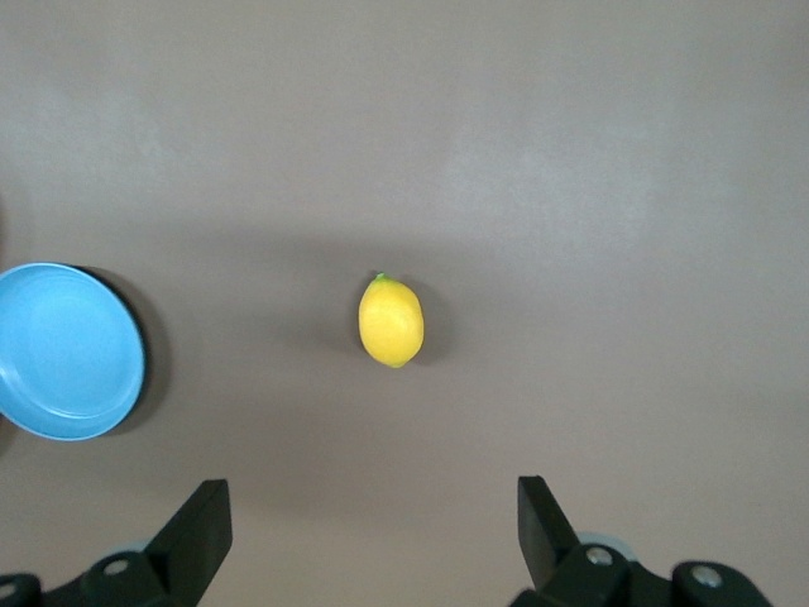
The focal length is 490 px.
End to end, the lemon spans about 3 in.
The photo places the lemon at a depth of 17 in.
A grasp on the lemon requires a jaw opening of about 2 in.
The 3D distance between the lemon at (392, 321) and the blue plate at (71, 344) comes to 15 in.
